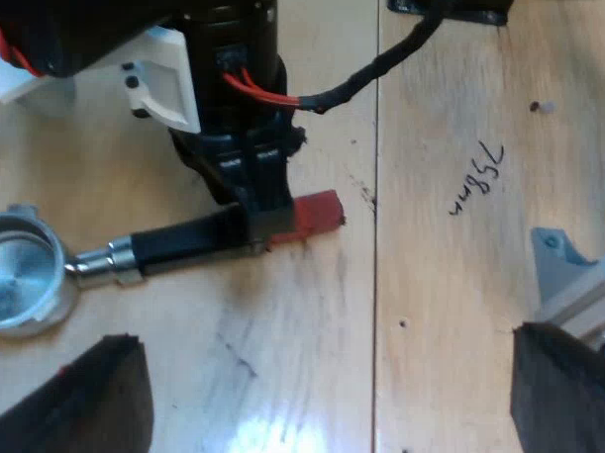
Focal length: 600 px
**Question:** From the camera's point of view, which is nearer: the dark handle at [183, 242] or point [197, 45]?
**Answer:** Point [197, 45] is closer.

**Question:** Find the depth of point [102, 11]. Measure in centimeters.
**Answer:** The depth is 18.6 centimeters.

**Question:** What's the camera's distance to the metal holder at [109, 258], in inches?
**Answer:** The metal holder at [109, 258] sits about 12.6 inches away.

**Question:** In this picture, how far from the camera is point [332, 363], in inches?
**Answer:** Depth: 12.7 inches.

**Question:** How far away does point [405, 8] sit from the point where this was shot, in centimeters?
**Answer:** About 45.8 centimeters from the camera.

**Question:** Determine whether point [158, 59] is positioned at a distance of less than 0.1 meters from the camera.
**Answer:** No

